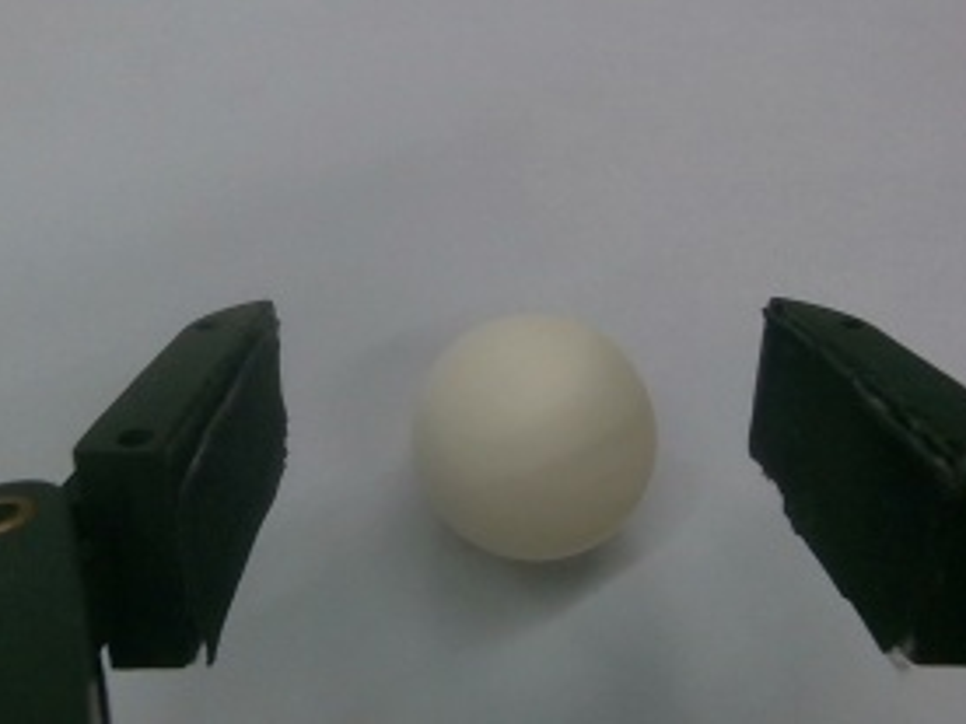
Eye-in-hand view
The width of the cream-white ball at (537, 431) is 3.8 centimetres.
